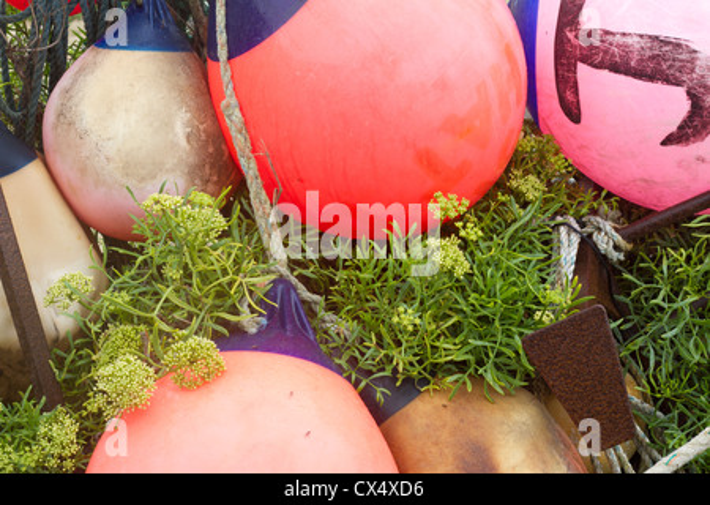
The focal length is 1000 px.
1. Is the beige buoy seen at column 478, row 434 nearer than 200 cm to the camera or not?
Yep
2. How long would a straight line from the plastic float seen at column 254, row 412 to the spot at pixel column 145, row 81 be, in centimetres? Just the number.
42.9
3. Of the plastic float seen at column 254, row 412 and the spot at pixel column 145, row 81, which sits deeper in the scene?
spot at pixel column 145, row 81
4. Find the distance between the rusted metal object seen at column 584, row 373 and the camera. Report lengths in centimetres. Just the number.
106.2
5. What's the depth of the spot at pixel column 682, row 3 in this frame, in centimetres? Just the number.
111.7
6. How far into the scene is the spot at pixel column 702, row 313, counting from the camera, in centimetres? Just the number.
120.7
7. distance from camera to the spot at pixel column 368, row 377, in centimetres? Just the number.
110.7
